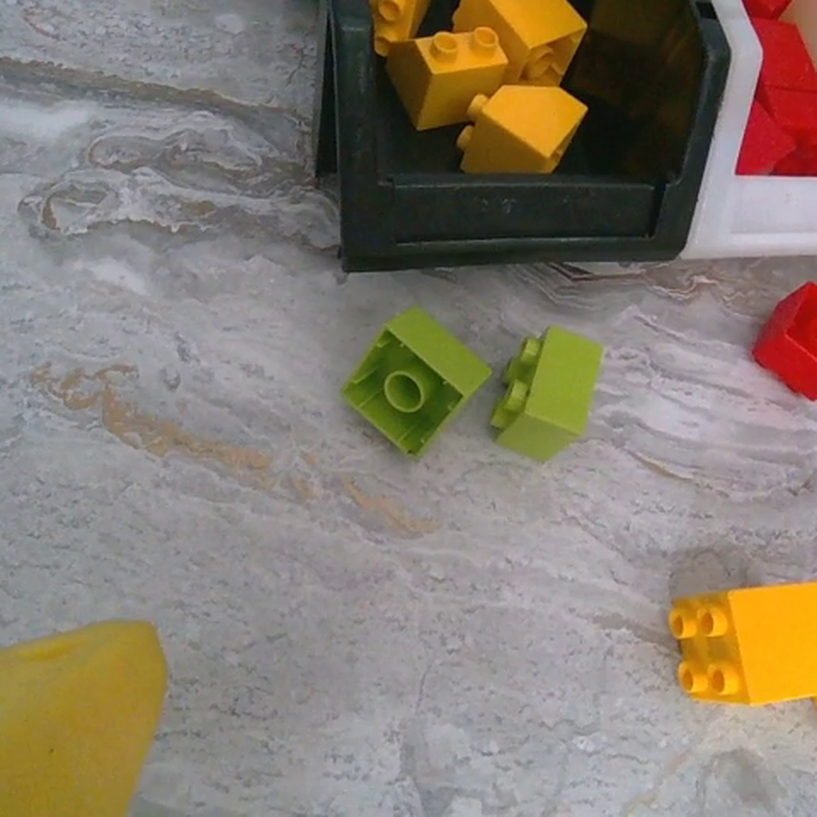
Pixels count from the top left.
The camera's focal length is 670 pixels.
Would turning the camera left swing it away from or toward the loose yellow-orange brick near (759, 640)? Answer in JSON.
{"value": "away from"}

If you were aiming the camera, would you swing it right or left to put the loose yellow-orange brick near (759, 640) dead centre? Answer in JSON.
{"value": "right"}

